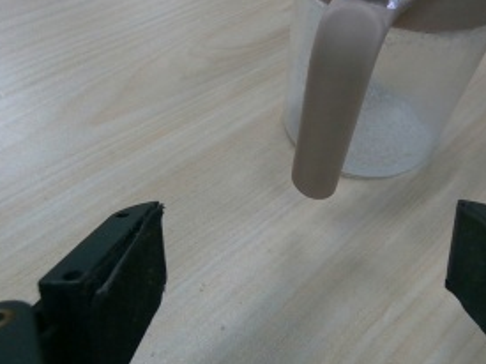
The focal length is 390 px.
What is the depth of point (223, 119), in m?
0.201
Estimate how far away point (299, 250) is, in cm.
15.7
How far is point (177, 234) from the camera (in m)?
0.158
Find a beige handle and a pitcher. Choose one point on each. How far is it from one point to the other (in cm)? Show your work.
Beige handle: at (356, 22), depth ≈ 10.2 cm
Pitcher: at (354, 78), depth ≈ 10.9 cm
Offset across the image ≈ 1.3 cm
Depth offset = 10.9 − 10.2 = 0.7 cm
Distance = √(offset across the image² + depth offset²) = √(1.3² + 0.7²) = 1.5 cm
